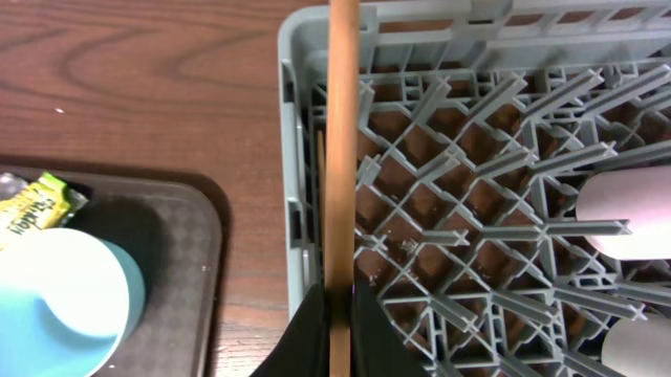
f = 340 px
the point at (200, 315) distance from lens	30 centimetres
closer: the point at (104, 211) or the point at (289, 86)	the point at (289, 86)
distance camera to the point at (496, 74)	32 centimetres
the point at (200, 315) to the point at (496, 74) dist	35 centimetres
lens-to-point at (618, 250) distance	26 centimetres
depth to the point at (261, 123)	33 centimetres
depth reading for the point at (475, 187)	32 centimetres
